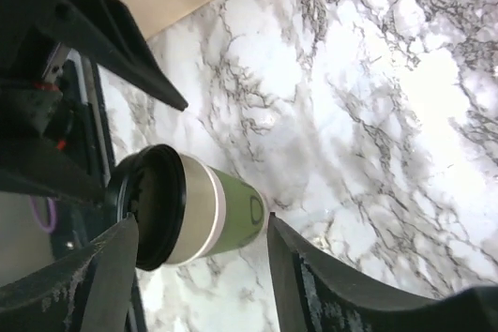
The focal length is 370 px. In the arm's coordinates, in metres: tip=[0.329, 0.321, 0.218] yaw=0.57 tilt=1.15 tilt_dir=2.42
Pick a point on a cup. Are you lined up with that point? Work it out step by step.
Cup: at (196, 211)
Spot straight below the gripper: (336, 241)
Offset right in the image ~ -0.061 m
Offset up in the image ~ 0.019 m
Image right, in the arm's axes = (cos(yaw), sin(yaw)) = (cos(0.57), sin(0.57)) = (0.842, 0.540)
Image up, in the arm's axes = (-sin(yaw), cos(yaw)) = (-0.540, 0.842)
Move = offset right * image right + offset up * image up = -0.061 * (0.842, 0.540) + 0.019 * (-0.540, 0.842) = (-0.062, -0.017) m
New position = tip + move = (0.329, 0.321) + (-0.062, -0.017) = (0.267, 0.304) m
Length of the move = sqrt((-0.062)**2 + (-0.017)**2) = 0.064 m
Lined up (within 0.02 m)? 0.064 >= 0.02, so no
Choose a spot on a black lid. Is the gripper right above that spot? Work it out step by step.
Black lid: at (148, 185)
Spot straight below the gripper: (336, 241)
Offset right in the image ~ -0.084 m
Offset up in the image ~ 0.036 m
Image right, in the arm's axes = (cos(yaw), sin(yaw)) = (cos(0.57), sin(0.57)) = (0.842, 0.540)
Image up, in the arm's axes = (-sin(yaw), cos(yaw)) = (-0.540, 0.842)
Move = offset right * image right + offset up * image up = -0.084 * (0.842, 0.540) + 0.036 * (-0.540, 0.842) = (-0.090, -0.015) m
New position = tip + move = (0.329, 0.321) + (-0.090, -0.015) = (0.239, 0.306) m
Length of the move = sqrt((-0.090)**2 + (-0.015)**2) = 0.091 m
Lined up (within 0.02 m)? 0.091 >= 0.02, so no
